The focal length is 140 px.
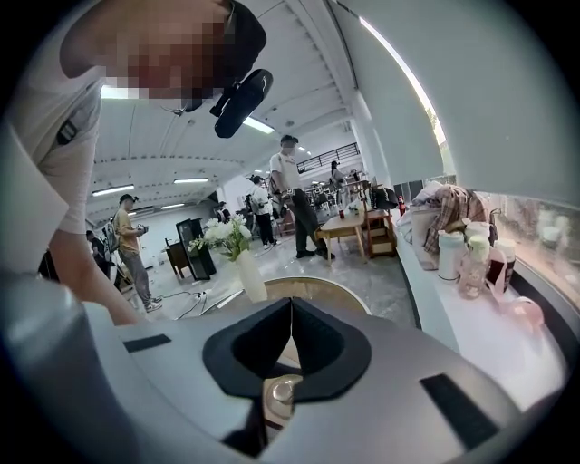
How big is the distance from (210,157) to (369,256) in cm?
470.3

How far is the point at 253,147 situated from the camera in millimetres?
3818

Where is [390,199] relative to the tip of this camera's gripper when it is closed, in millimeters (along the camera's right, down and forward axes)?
(995, -351, 1003)

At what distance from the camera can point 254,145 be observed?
3726 mm

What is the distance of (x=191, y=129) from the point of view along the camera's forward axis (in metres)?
2.066

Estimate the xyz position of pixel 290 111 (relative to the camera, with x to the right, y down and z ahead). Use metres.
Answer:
(0.058, -2.732, 2.492)

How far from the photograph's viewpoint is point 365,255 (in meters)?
1.559

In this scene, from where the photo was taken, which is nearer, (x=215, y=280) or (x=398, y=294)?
(x=398, y=294)

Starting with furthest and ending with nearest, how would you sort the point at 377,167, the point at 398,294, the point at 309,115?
1. the point at 309,115
2. the point at 377,167
3. the point at 398,294

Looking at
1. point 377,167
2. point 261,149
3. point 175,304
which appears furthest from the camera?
point 261,149

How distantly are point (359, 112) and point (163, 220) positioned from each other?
693.1 centimetres

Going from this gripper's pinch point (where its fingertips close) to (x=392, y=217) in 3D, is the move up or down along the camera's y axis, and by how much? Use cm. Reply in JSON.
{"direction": "up", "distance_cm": 20.4}

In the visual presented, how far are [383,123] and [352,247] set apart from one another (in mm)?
1719

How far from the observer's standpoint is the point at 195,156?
3128 millimetres

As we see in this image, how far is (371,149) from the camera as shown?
1.882 m

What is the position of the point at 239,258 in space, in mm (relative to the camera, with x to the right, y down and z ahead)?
(-175, 102, 468)

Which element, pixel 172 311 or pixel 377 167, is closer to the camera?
pixel 172 311

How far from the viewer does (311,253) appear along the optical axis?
2131mm

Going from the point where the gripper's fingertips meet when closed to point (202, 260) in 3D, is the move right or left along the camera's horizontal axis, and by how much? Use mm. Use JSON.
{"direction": "left", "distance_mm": 1454}

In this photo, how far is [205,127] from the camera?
220.2cm

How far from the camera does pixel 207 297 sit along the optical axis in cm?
154.0

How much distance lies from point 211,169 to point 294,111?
3.511 m

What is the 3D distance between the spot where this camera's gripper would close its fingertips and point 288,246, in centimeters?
284.2

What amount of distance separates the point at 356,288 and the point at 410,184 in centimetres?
115.7

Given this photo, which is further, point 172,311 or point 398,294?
point 172,311

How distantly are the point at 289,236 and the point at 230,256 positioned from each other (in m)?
3.377

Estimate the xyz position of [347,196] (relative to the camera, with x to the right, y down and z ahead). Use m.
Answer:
(1.808, -1.044, 3.838)
